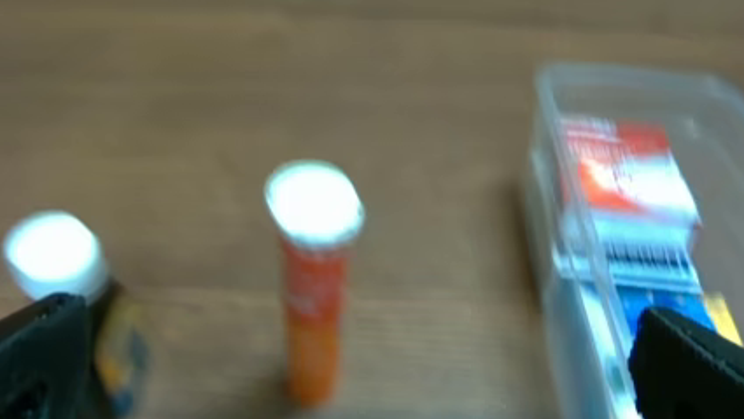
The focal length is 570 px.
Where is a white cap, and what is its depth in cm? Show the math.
Pixel: (51, 248)
Edges: (4, 255), (102, 255)
Span in pixels = 102 - 4 = 98 px
True span ≈ 3.8 cm
Distance = focal length × true span / span in pixels = 570 × 3.8 / 98 = 22.1 cm
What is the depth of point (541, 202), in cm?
38.1
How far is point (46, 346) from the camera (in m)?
0.083
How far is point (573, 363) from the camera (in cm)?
31.7
